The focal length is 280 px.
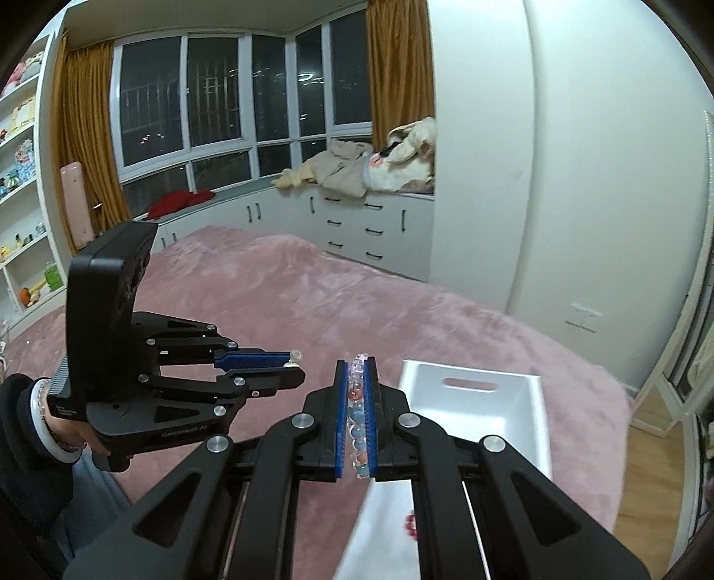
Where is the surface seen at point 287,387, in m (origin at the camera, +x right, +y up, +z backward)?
(-0.048, -0.063, -0.179)

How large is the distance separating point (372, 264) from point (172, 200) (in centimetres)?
161.4

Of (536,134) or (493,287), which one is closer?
(536,134)

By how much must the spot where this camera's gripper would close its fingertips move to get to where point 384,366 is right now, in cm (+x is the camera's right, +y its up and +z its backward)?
(4.6, -8.1, -32.1)

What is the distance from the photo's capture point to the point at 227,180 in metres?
2.256

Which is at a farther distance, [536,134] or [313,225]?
[313,225]

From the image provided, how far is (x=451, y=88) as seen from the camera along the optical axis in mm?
743

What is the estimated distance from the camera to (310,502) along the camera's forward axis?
0.882 feet

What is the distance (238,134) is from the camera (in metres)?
2.183

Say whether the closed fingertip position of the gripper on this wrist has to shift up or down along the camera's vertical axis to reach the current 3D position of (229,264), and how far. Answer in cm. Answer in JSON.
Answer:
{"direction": "up", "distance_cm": 13.0}

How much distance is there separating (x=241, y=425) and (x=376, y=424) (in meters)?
0.385

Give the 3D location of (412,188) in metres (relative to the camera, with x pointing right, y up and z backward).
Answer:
(0.306, 0.596, -1.404)

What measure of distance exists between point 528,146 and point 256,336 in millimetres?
995

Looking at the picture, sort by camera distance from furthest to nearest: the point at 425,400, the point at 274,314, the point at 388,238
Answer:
the point at 388,238 > the point at 274,314 > the point at 425,400

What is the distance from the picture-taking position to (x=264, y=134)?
2.346 m

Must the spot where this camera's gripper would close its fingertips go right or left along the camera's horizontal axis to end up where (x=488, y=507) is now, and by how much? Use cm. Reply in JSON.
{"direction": "right", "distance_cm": 3.1}

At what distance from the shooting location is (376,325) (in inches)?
21.39

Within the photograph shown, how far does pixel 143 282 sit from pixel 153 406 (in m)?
0.990

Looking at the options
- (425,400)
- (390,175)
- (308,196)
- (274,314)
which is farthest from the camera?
(308,196)

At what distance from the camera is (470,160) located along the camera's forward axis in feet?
2.806

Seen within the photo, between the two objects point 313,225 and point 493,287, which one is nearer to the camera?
point 493,287

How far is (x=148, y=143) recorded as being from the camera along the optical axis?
4.906 ft

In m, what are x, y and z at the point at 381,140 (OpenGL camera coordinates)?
(0.193, 1.212, -1.872)

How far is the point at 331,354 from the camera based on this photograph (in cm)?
48.7

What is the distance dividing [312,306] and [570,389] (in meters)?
0.559

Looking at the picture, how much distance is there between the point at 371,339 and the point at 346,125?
224.5 centimetres

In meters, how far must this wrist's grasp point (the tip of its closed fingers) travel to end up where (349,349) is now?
0.369
